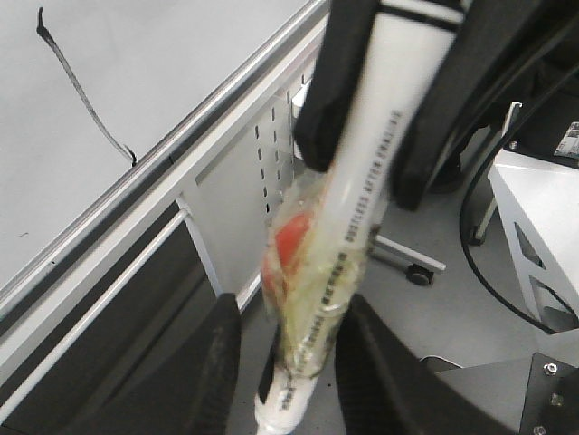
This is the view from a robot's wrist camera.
Q1. Depth estimate for pixel (151,100), please.
A1. Pixel (151,100) sits 0.388m from the camera.

Q2. Compute the depth of pixel (554,199) in camera coordinates.
A2. Relative to the camera, pixel (554,199) sits at a depth of 0.482m.

Q3. Which has the larger distance to the camera, pixel (223,38) or pixel (15,139)?
A3. Of pixel (223,38) and pixel (15,139), the one sitting further away is pixel (223,38).

Q4. Estimate how far from the lens pixel (552,62) is.
A4. Measured from the camera, pixel (552,62) is 0.427m away.

Q5. So is pixel (422,414) further from the camera than 0.042m, would you say? Reply YES or NO.
A5. YES

Q6. Tell me the distance from the camera to pixel (441,119).
A6. The distance from the camera to pixel (441,119) is 0.085m.

Q7. How far is it from pixel (151,100) over to pixel (223,38)?
A7. The distance separating pixel (151,100) and pixel (223,38) is roughly 0.106m.

